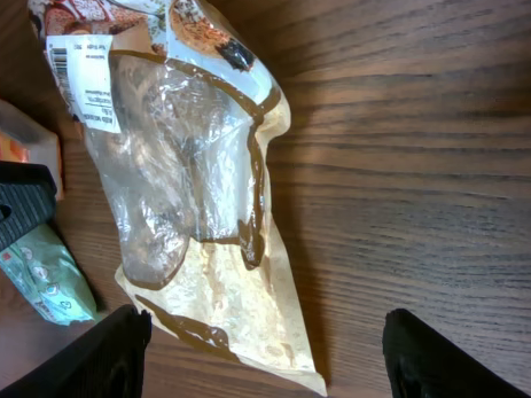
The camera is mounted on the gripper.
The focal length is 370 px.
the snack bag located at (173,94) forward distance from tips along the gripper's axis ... 71 mm.
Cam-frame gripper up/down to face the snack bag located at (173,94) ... Up.
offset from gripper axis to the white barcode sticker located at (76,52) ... 84 mm left, 59 mm up.
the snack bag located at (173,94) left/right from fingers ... 38 mm left.
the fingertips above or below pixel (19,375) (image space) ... Above.
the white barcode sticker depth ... 157 mm.
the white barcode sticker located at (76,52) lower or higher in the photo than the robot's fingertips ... Higher.
